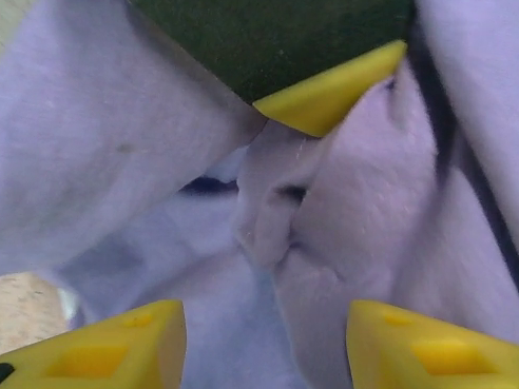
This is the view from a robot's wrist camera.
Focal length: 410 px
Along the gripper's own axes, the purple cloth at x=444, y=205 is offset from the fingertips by 0.037 meters to the right, 0.027 meters up and 0.006 meters forward.
